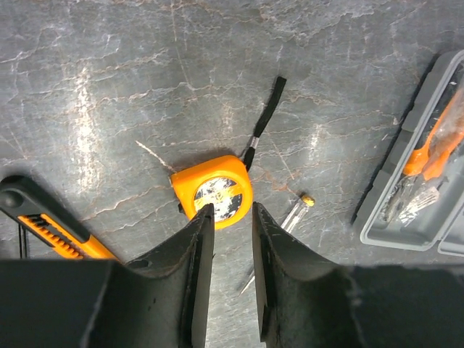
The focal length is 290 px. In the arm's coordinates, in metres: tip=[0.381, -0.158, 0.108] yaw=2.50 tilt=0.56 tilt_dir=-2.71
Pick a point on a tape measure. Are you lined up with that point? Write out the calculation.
Tape measure: at (218, 181)
Going straight down, the gripper lands at: (201, 159)
Offset right in the picture ≈ 0.011 m
Offset up in the picture ≈ -0.014 m
Picture right, in the arm's axes = (cos(yaw), sin(yaw)) = (cos(2.50), sin(2.50)) = (-0.801, 0.598)
Picture up, in the arm's axes = (-sin(yaw), cos(yaw)) = (-0.598, -0.801)
Move = offset right * picture right + offset up * picture up = 0.011 * (-0.801, 0.598) + (-0.014) * (-0.598, -0.801) = (0.000, 0.018) m
Target = tip + move = (0.381, -0.158) + (0.000, 0.018) = (0.381, -0.140) m
Length of the move = sqrt(0.000^2 + 0.018^2) = 0.018 m
Lined up (within 0.02 m)? 0.018 < 0.02, so yes
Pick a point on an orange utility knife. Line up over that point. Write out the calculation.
Orange utility knife: at (25, 201)
Going straight down, the gripper lands at: (201, 159)
Offset right in the picture ≈ -0.124 m
Offset up in the picture ≈ -0.014 m
Picture right, in the arm's axes = (cos(yaw), sin(yaw)) = (cos(2.50), sin(2.50)) = (-0.801, 0.598)
Picture up, in the arm's axes = (-sin(yaw), cos(yaw)) = (-0.598, -0.801)
Move = offset right * picture right + offset up * picture up = -0.124 * (-0.801, 0.598) + (-0.014) * (-0.598, -0.801) = (0.108, -0.063) m
Target = tip + move = (0.381, -0.158) + (0.108, -0.063) = (0.489, -0.221) m
Length of the move = sqrt(0.108^2 + (-0.063)^2) = 0.125 m
Lined up already (within 0.02 m)? 0.125 >= 0.02, so no
